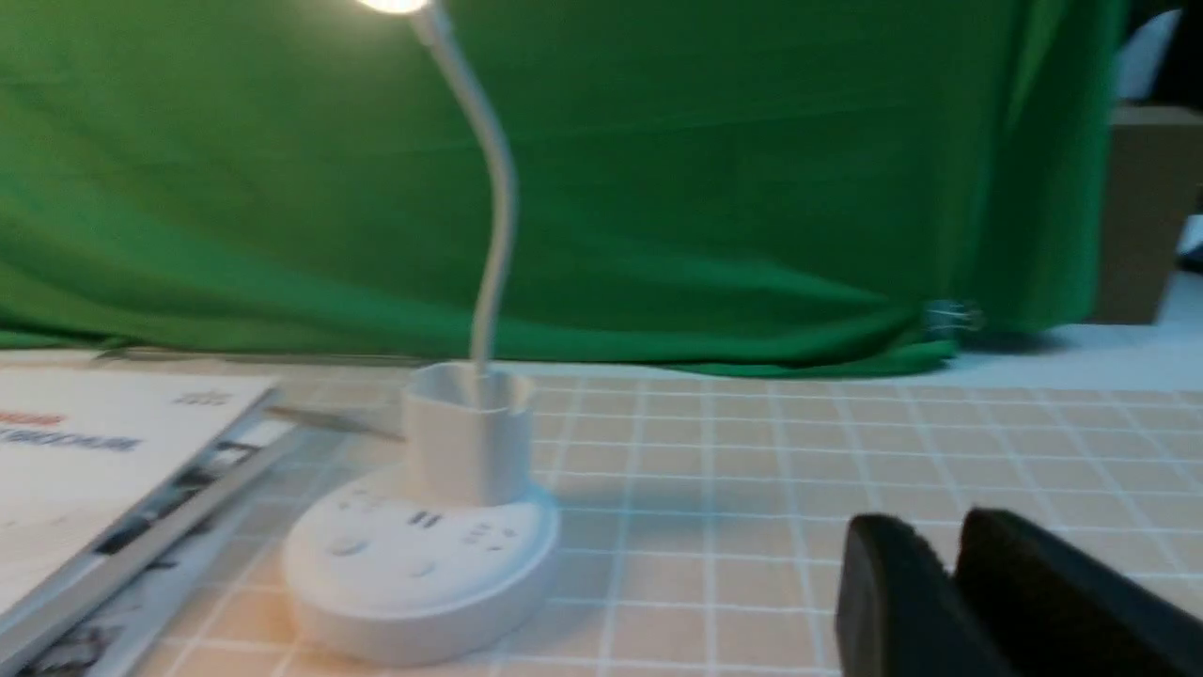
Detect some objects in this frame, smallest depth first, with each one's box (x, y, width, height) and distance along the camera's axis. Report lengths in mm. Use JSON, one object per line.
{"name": "white desk lamp", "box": [282, 0, 277, 667], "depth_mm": 389}
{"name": "magazine", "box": [0, 420, 299, 256], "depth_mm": 417}
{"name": "magazine", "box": [0, 369, 274, 268], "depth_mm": 452}
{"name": "green cloth", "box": [0, 0, 1125, 376], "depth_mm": 616}
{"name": "brown cardboard box", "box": [1092, 104, 111, 220], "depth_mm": 651}

